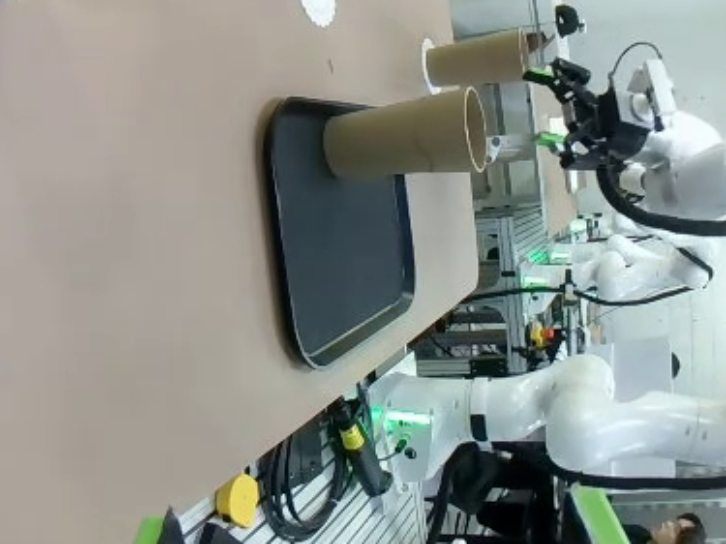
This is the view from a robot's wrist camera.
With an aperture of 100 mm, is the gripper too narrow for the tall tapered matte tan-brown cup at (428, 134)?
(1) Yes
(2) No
(2)
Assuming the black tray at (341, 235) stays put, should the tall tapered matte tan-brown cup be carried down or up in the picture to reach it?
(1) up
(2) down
(2)
